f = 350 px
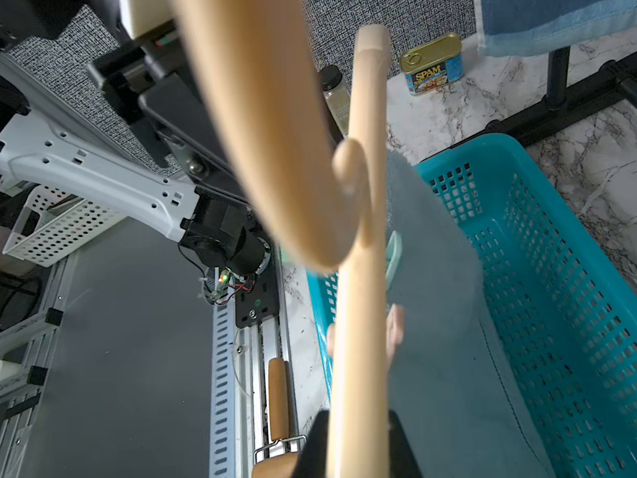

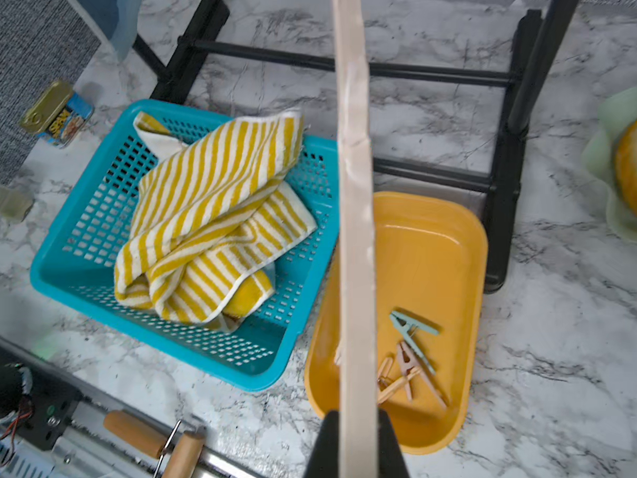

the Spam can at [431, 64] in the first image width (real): 3.7 in
